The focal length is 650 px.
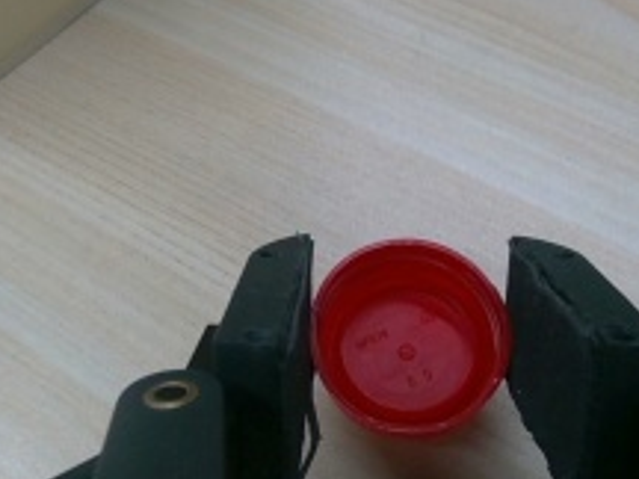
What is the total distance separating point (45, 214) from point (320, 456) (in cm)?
8.4

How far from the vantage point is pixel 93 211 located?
5.87 inches

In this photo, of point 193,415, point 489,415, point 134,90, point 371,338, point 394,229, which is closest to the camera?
point 193,415

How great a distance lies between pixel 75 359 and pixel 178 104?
0.219 feet

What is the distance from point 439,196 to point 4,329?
9.6cm

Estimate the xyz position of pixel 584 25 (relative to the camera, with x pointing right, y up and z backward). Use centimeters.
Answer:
(6.7, 5.5, -16.0)

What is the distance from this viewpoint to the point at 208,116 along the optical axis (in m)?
0.159

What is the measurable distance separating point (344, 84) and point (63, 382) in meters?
0.093

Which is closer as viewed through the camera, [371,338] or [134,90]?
[371,338]

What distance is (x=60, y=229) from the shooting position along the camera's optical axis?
0.485 feet

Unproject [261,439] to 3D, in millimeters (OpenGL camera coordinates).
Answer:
(-6, -23, -74)

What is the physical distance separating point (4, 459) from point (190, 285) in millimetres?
47

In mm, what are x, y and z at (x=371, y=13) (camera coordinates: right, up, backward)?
(14, 60, -170)

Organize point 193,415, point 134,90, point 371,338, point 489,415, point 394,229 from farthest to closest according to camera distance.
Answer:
point 134,90 > point 394,229 > point 489,415 > point 371,338 > point 193,415

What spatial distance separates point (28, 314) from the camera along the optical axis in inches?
5.44

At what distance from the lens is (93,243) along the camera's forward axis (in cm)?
14.5

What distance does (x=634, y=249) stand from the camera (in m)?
0.129

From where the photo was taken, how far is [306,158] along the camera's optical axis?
0.150 metres

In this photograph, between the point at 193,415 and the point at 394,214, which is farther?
the point at 394,214

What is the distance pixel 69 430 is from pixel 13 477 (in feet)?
0.041

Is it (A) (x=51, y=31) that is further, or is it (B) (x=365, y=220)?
(A) (x=51, y=31)

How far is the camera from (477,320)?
0.305 feet

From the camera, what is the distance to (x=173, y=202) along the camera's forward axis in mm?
148
